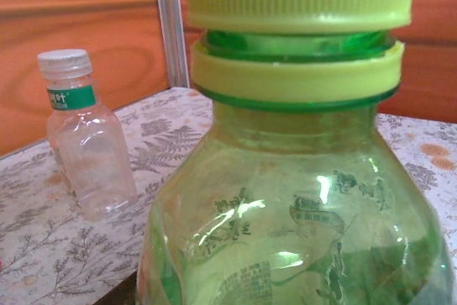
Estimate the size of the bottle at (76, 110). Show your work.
Actual size ≈ 16.4 cm
Opposite edges: (57, 50), (111, 214)
Size in pixels = √((111 − 57)² + (214 − 50)²) = 173 px
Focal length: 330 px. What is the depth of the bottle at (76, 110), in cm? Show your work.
Depth = focal length × actual size ÷ size in pixels = 330 × 16.4 ÷ 173 = 31.3 cm
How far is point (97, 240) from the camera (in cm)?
30.7
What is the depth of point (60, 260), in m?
0.284
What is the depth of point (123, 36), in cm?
66.1
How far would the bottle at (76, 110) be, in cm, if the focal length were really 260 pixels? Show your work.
Depth = focal length × actual size ÷ size in pixels = 260 × 16.4 ÷ 173 = 24.6 cm
